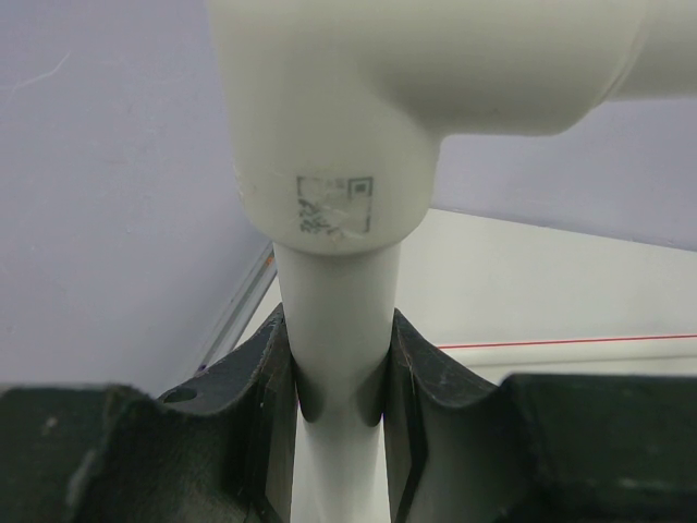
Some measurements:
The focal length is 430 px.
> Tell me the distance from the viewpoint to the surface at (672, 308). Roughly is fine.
That's 0.50 metres.
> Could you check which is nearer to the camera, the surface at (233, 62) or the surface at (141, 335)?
The nearer one is the surface at (233, 62).
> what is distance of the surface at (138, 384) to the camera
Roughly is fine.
Roughly 0.42 metres.
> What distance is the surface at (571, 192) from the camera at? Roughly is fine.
The depth is 0.57 metres.
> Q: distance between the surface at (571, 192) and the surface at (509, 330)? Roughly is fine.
roughly 0.22 metres
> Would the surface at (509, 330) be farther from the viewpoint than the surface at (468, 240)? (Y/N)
N.
